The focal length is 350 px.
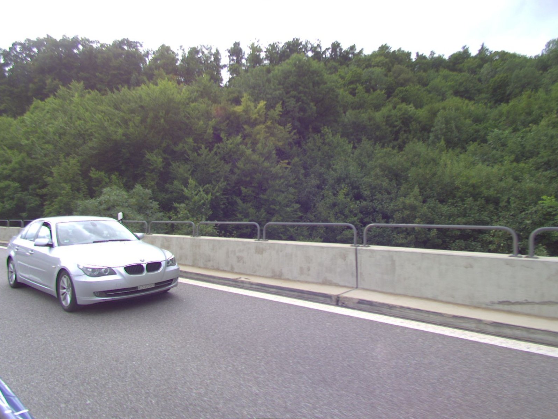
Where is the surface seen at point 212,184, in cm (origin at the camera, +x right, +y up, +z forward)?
(-539, 196, 2802)

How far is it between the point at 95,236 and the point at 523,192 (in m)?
31.1

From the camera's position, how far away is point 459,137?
51.6 m

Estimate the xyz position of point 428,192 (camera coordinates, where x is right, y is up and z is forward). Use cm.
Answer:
(1265, 139, 2993)

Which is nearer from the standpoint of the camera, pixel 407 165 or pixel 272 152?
pixel 272 152

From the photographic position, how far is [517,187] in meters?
29.2

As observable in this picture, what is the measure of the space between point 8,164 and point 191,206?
78.5ft

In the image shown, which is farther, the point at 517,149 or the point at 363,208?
the point at 517,149

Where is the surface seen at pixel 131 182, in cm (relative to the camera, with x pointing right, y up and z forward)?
(-1268, 222, 2952)

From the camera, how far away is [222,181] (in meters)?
25.5

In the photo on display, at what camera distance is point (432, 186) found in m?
31.0

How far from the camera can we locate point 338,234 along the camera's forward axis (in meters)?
28.4

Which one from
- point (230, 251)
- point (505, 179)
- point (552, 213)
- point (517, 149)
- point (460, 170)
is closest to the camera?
point (230, 251)

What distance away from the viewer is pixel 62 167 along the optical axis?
29.6 metres

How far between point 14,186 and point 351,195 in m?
29.5

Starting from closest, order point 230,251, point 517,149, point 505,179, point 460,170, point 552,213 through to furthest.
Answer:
point 230,251 → point 552,213 → point 460,170 → point 505,179 → point 517,149

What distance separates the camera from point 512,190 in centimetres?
2829

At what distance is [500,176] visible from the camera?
32416 mm

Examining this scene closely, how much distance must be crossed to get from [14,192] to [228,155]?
18.1 metres

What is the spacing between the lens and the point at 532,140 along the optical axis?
38.8m

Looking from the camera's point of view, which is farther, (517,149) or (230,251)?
(517,149)

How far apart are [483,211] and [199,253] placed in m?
27.3

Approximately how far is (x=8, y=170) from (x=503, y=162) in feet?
169
